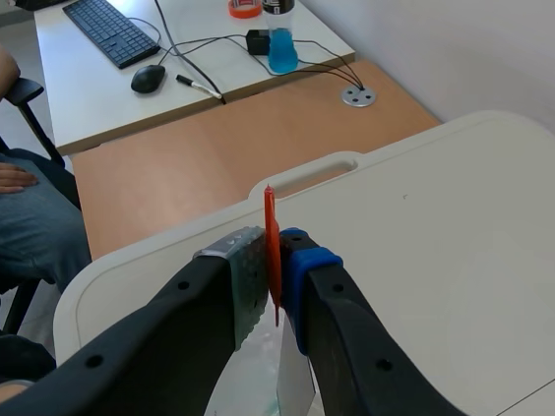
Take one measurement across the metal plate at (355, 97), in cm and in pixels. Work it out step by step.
True size ≈ 7.3 cm
Opposite edges: (341, 96), (375, 96)
Apparent size = 375 - 341 = 34 px
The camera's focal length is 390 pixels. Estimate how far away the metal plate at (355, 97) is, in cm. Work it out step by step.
Depth = focal length * true size / apparent size = 390 * 7.3 / 34 = 83.7 cm
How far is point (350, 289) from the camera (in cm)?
9.2
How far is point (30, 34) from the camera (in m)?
2.47
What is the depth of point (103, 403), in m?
0.06
